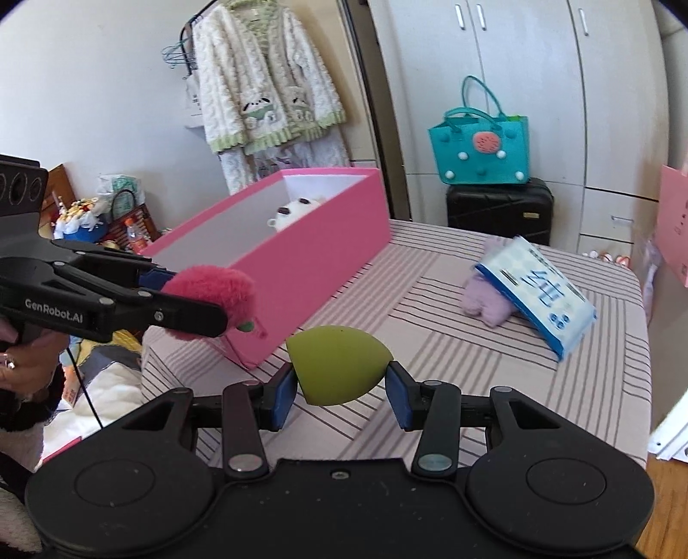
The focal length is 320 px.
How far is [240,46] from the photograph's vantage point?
2.730 feet

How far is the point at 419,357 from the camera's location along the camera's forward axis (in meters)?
0.28

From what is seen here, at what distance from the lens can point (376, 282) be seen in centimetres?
38.9

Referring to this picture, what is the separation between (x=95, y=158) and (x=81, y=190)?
0.16m

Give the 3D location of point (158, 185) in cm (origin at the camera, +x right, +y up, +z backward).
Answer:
(-89.4, 55.9, -134.0)

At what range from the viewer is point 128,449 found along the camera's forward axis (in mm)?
52

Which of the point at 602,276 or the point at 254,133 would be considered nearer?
the point at 602,276

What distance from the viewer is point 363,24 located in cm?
97.1

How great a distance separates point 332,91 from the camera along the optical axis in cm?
108.8

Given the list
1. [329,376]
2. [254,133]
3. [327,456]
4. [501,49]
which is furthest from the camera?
[254,133]

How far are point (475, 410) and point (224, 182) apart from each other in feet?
5.88

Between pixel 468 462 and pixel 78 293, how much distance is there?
25.2 cm

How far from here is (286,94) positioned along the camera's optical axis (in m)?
1.02

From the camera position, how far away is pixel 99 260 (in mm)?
173

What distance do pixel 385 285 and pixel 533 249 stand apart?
0.18 meters

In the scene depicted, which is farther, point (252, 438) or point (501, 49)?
point (501, 49)

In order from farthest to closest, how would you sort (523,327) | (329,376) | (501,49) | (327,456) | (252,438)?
(501,49)
(523,327)
(327,456)
(329,376)
(252,438)

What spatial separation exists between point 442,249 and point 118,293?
0.39 metres

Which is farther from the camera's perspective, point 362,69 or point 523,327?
point 362,69

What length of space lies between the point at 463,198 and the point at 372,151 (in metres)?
0.58

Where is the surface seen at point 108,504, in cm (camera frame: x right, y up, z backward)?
(-3.9, -3.5, -3.5)

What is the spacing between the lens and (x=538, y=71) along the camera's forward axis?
67.6 centimetres

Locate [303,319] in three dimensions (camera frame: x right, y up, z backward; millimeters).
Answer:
(-40, -23, -354)
